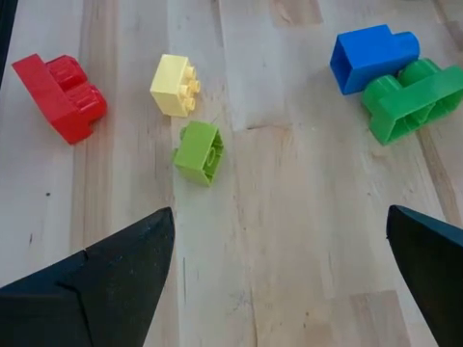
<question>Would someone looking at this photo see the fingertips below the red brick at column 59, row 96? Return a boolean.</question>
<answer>True</answer>
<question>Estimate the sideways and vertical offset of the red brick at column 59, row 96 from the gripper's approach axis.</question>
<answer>Left: 0.148m, up: 0.029m</answer>
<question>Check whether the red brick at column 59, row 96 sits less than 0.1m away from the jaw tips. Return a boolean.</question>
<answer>False</answer>
